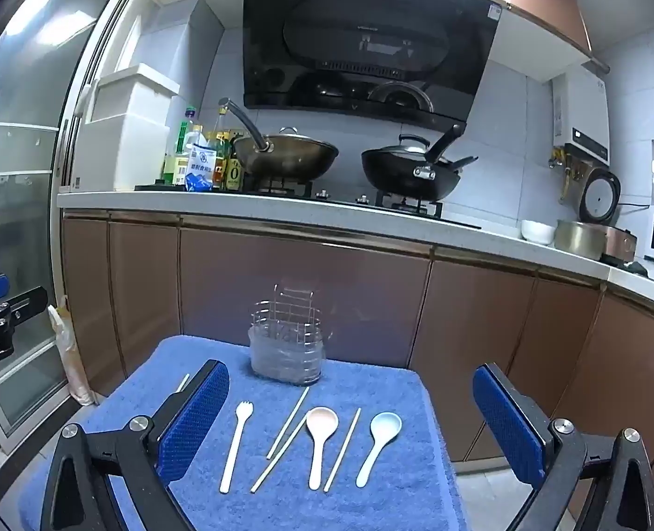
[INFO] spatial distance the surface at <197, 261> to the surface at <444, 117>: 992 mm.
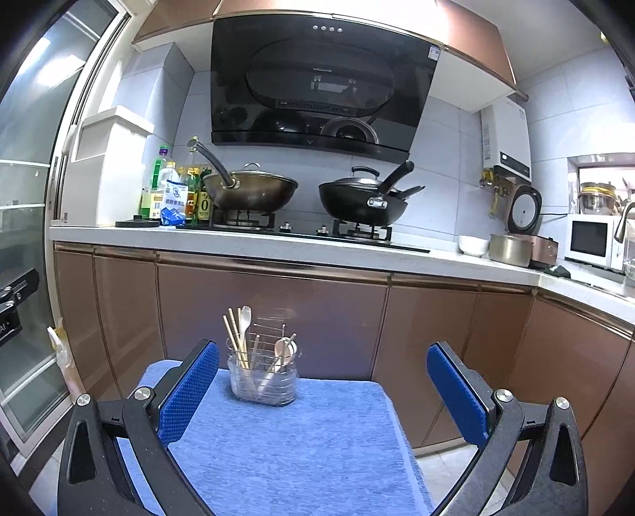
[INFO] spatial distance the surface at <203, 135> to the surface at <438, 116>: 1203 mm.
